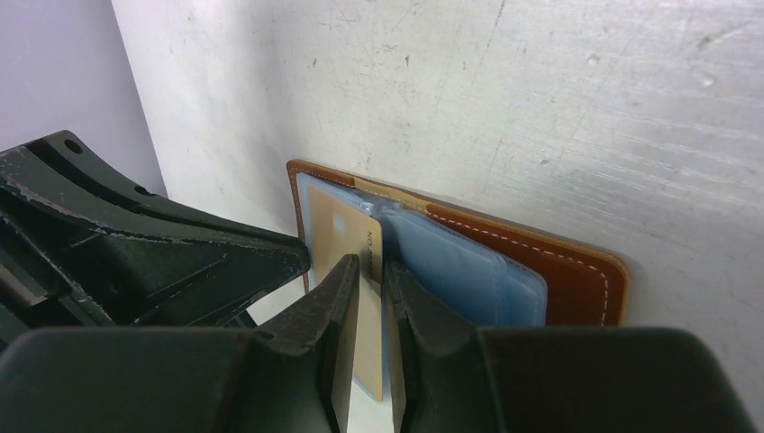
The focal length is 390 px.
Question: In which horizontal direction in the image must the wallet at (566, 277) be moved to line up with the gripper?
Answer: Left.

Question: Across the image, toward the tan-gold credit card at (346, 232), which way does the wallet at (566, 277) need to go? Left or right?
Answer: Left.

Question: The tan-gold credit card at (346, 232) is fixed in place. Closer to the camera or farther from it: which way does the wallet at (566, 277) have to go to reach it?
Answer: Farther.

